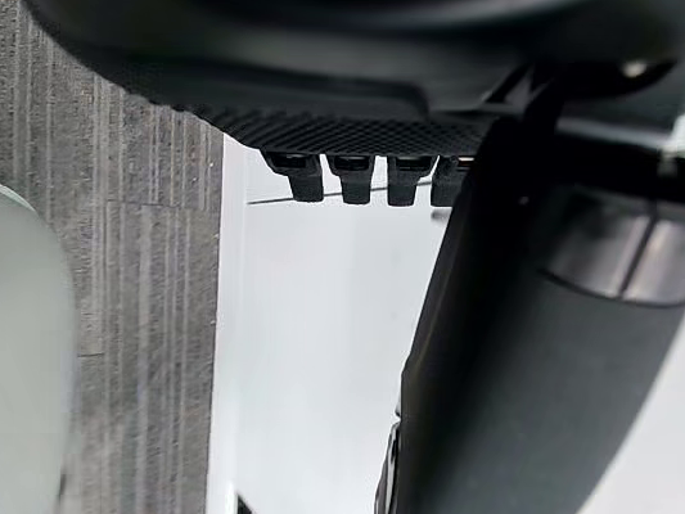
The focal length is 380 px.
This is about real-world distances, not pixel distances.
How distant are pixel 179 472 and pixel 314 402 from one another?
38.0 centimetres

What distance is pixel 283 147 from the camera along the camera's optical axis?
0.082 meters

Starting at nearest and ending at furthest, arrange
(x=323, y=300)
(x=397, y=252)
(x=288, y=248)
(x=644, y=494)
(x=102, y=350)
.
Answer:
(x=644, y=494) → (x=397, y=252) → (x=323, y=300) → (x=288, y=248) → (x=102, y=350)

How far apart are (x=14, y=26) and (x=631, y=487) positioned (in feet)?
2.319

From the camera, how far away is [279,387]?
461 mm

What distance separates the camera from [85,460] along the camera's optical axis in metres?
0.559

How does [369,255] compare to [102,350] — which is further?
[102,350]

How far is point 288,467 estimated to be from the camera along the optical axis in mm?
438

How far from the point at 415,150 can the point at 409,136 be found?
0.010 meters

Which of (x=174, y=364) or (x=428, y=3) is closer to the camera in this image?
(x=428, y=3)

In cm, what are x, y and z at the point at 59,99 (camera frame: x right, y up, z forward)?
(-34.1, 19.1, 51.2)

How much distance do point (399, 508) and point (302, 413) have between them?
1.263 feet

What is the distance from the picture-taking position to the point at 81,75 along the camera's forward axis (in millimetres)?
522

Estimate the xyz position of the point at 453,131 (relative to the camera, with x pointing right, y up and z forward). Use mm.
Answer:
(18, 20, 61)

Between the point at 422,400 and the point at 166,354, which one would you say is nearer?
the point at 422,400

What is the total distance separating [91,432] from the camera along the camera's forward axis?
1.838ft

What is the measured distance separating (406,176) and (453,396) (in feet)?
0.320

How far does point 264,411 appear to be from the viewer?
49.1cm

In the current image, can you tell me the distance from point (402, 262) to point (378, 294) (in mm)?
40

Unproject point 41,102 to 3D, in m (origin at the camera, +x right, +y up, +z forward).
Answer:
(-0.355, 0.183, 0.502)

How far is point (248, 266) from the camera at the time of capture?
54.4 cm

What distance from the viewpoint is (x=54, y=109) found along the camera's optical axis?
0.510 m

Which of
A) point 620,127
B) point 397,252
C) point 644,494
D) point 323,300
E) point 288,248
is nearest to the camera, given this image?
point 620,127
